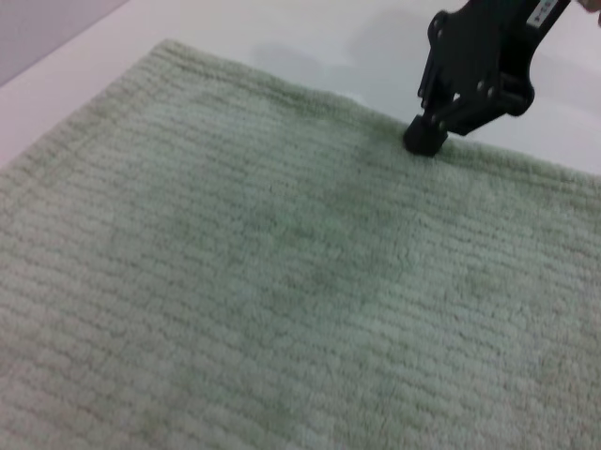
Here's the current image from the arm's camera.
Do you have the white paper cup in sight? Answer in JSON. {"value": false}
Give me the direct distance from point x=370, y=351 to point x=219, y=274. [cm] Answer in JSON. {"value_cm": 8}
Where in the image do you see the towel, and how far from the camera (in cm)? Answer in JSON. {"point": [236, 263], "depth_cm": 29}
